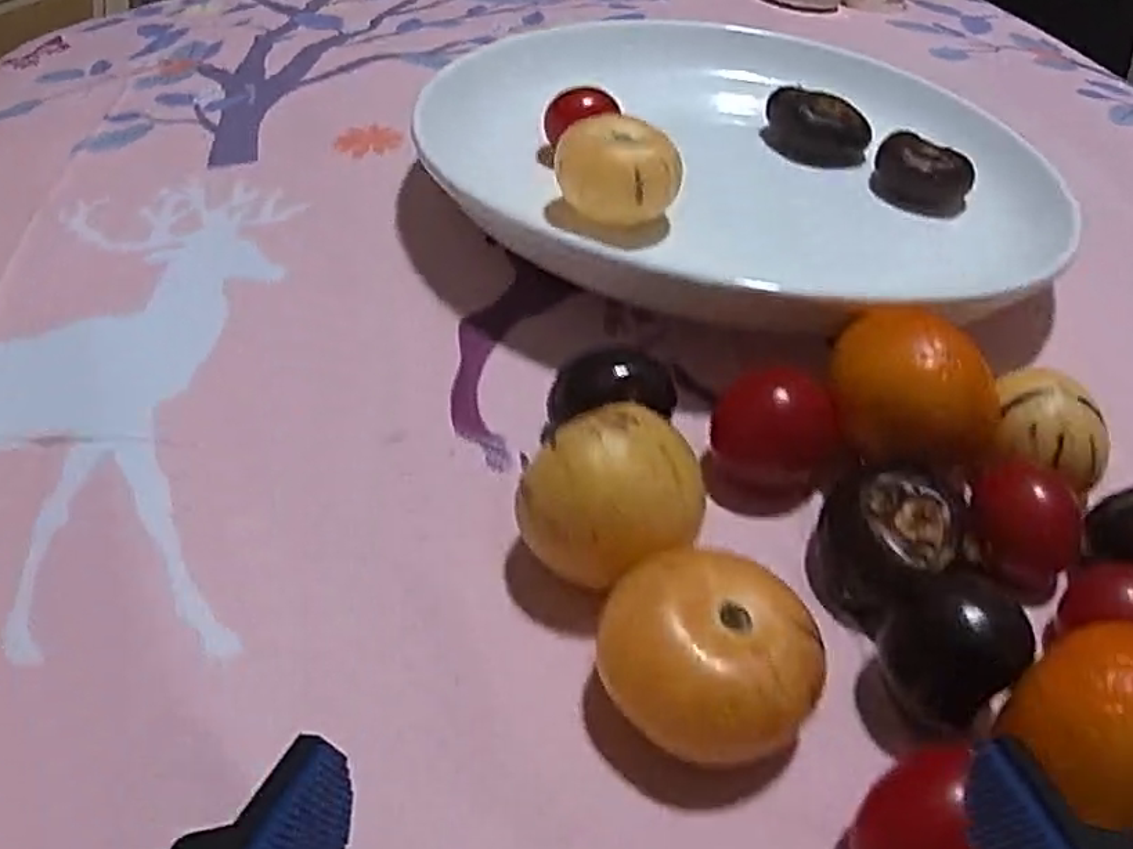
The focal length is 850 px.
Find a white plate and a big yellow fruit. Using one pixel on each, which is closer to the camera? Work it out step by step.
White plate: pixel (808, 262), depth ≈ 28.2 cm
Big yellow fruit: pixel (711, 656), depth ≈ 15.0 cm
Compare the depths: 15.0 < 28.2
Answer: big yellow fruit
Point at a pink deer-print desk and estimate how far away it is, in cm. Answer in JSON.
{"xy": [116, 580], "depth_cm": 17.4}
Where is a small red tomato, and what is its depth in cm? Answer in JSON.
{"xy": [912, 835], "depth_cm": 13.5}
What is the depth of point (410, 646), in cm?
17.6
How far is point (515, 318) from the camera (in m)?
0.255
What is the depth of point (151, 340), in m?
0.231
